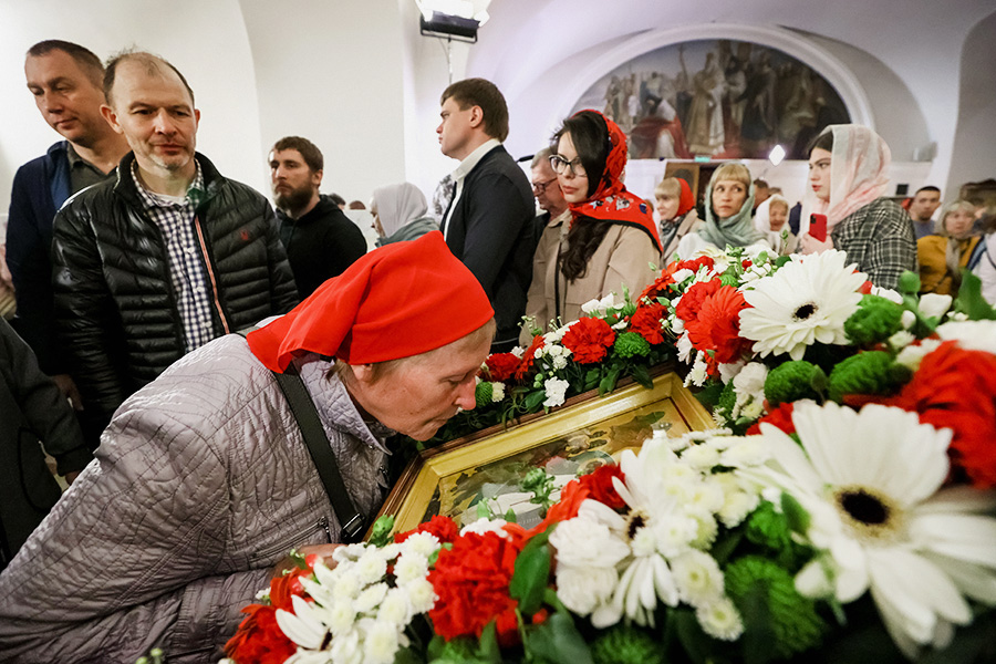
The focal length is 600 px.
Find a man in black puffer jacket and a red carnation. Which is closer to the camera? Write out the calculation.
Man in black puffer jacket: at (159, 248), depth ≈ 130.1 cm
Red carnation: at (475, 587), depth ≈ 49.0 cm
Depths: 49.0 < 130.1
Closer to the camera: red carnation
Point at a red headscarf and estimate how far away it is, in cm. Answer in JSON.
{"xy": [382, 308], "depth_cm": 75.6}
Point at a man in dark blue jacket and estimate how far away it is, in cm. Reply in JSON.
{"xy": [489, 203], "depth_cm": 142.3}
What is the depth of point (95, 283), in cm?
129.6
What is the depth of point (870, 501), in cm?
44.3
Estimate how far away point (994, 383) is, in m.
0.42
